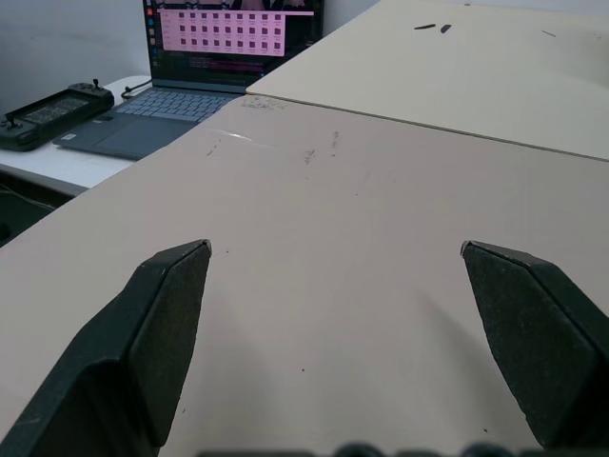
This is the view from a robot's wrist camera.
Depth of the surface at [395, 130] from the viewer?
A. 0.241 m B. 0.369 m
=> A
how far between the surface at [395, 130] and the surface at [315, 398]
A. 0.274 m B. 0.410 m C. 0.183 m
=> C
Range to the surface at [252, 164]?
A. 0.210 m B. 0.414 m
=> A
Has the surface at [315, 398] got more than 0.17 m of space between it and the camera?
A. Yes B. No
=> B
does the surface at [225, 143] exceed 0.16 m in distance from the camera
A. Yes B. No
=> A
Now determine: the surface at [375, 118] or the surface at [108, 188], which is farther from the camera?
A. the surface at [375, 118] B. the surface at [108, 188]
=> A
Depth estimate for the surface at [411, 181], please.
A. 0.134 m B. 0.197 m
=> B
